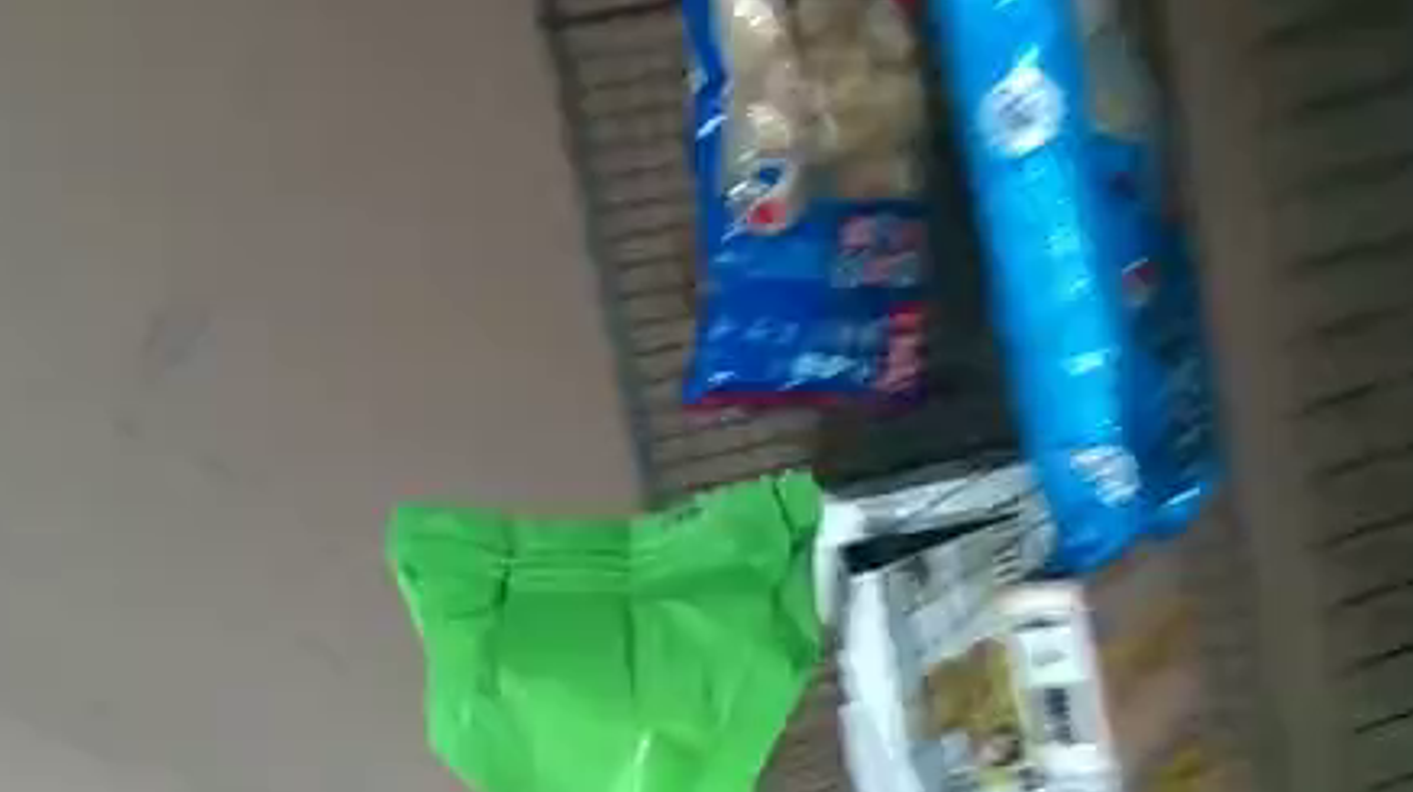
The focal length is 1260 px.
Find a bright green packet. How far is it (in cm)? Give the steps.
Pixel: (622, 661)
Endpoints: (431, 732), (777, 732)
Size in pixels = 777 - 431 = 346 px
Actual size ≈ 4.4 cm
Distance from the camera = focal length × actual size / size in pixels = 1260 × 4.4 / 346 = 16.0 cm
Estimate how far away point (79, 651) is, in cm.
52.7
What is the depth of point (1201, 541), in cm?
42.7
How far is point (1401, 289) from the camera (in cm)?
60.8
